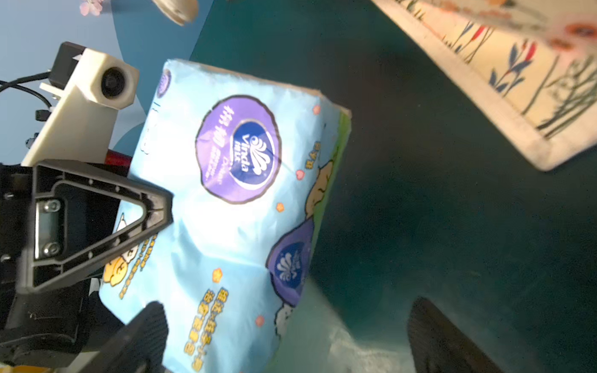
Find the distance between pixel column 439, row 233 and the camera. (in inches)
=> 6.7 in.
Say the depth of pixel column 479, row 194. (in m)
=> 0.161 m.
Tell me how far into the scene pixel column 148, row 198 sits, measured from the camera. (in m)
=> 0.143 m.
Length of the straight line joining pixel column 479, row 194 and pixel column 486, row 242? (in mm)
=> 23 mm.
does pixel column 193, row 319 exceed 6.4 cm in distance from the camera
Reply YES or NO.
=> YES.
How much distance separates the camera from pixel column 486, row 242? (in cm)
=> 15.4 cm.
